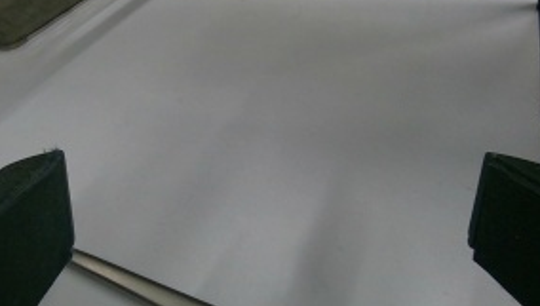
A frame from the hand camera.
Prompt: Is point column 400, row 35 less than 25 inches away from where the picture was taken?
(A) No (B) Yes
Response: (B)

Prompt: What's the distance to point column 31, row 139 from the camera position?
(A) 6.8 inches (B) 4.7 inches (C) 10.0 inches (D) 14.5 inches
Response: (A)

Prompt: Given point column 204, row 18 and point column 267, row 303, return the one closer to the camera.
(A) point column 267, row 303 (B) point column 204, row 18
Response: (A)

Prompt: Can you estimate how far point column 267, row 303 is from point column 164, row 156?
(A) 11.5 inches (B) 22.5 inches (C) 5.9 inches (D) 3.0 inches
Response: (D)

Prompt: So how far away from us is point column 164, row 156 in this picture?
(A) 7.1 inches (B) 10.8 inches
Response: (A)

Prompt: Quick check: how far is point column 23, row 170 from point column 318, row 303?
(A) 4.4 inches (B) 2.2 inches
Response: (A)

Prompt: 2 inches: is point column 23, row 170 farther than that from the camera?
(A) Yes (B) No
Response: (A)

